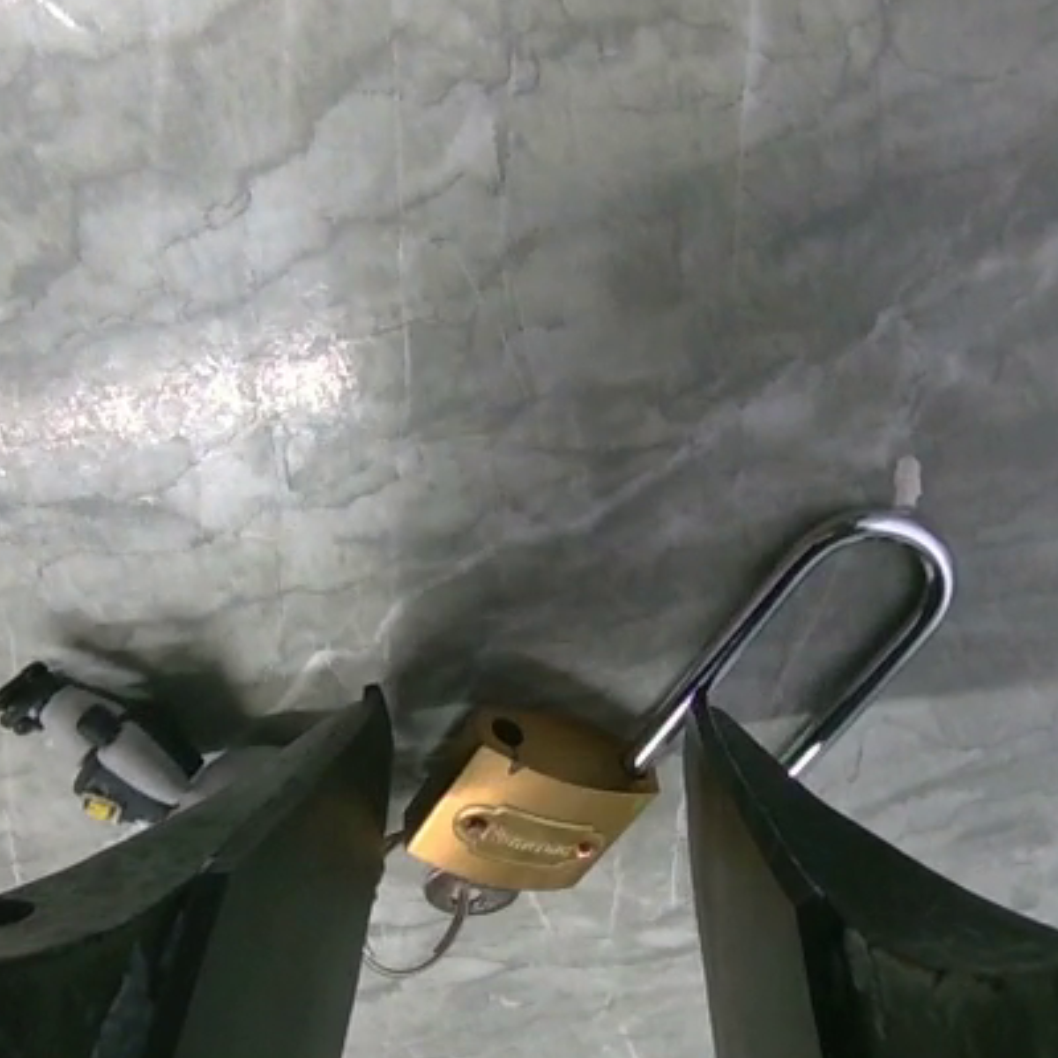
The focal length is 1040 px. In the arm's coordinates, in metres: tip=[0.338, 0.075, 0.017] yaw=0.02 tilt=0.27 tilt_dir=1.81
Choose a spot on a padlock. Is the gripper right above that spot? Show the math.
Padlock: at (540, 792)
Where the gripper would land: (532, 710)
Gap right in the picture ≈ 0.002 m
Gap up in the picture ≈ -0.007 m
Picture right, in the arm's axes = (cos(yaw), sin(yaw)) = (cos(0.02), sin(0.02)) = (1.000, 0.020)
Picture up, in the arm's axes = (-sin(yaw), cos(yaw)) = (-0.020, 1.000)
Move = gap right × picture right + gap up × picture up = 0.002 × (1.000, 0.020) + (-0.007) × (-0.020, 1.000) = (0.002, -0.007) m
Target = tip + move = (0.338, 0.075) + (0.002, -0.007) = (0.340, 0.068) m
Distance to move = √(0.002² + (-0.007)²) = 0.007 m
Lined up (within 0.02 m)? 0.007 < 0.02, so yes
